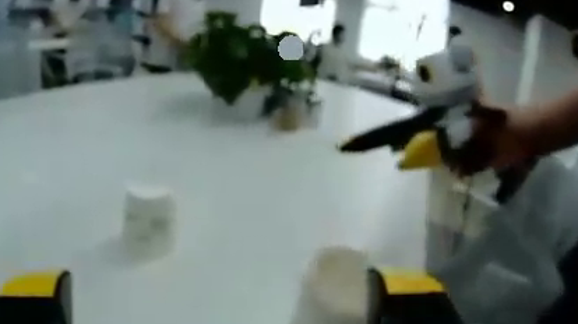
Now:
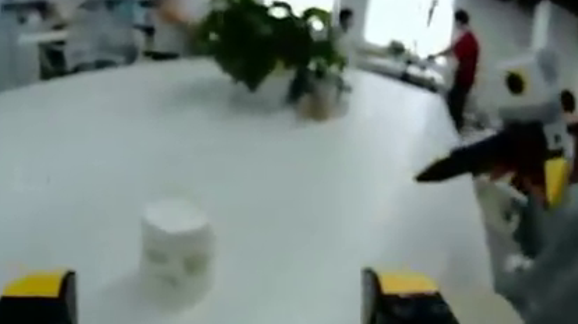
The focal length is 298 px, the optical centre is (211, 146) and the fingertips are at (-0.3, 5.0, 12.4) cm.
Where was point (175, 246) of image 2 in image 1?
[145, 209]
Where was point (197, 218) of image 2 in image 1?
[165, 190]
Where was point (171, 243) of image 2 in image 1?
[142, 206]
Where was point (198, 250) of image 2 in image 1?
[162, 214]
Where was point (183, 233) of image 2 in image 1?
[152, 199]
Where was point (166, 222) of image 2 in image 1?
[141, 193]
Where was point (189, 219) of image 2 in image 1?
[159, 191]
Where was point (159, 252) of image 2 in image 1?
[134, 214]
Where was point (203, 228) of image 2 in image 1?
[167, 196]
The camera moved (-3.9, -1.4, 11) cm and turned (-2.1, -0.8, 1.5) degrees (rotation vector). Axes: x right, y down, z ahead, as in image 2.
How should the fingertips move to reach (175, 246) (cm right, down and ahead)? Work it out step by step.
Match in image 1: (145, 209)
Lens distortion: small
Corrected for the turn = (145, 209) rotated by (2.1, 0.8, -1.5) degrees = (151, 199)
Shift in y = 199 - 246 = -47 px
Pixels from centre = 199 - 146 = 53 px
Depth = (focal length * move down - pixels from centre * move ahead) / shift = (298 * (-1.4) - 53 * 11) / (-47) = (-417.2 - 583) / (-47) = -1000.2 / (-47) = 21.3 cm
Right of the camera ≈ -2.7 cm
Down from the camera ≈ 7.5 cm
From the fingertips = (right, down, depth) - fingertips = (-2.7, 7.5, 21.3) - (-0.3, 5.0, 12.4) = (-2.4, 2.5, 8.9) cm
Would closing now pinch that exact spot? no
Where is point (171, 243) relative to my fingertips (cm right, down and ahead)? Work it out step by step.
Match in image 1: (142, 206)
Lens distortion: small
Corrected for the turn = (142, 206) rotated by (2.1, 0.8, -1.5) degrees = (148, 196)
Shift in y = 196 - 243 = -47 px
Pixels from centre = 196 - 146 = 50 px
Depth = (focal length * move down - pixels from centre * move ahead) / shift = (298 * (-1.4) - 50 * 11) / (-47) = (-417.2 - 550) / (-47) = -967.2 / (-47) = 20.6 cm
Right of the camera ≈ -2.9 cm
Down from the camera ≈ 7.0 cm
From the fingertips = (right, down, depth) - fingertips = (-2.9, 7.0, 20.6) - (-0.3, 5.0, 12.4) = (-2.6, 2.0, 8.2) cm
Would closing now pinch that exact spot? no
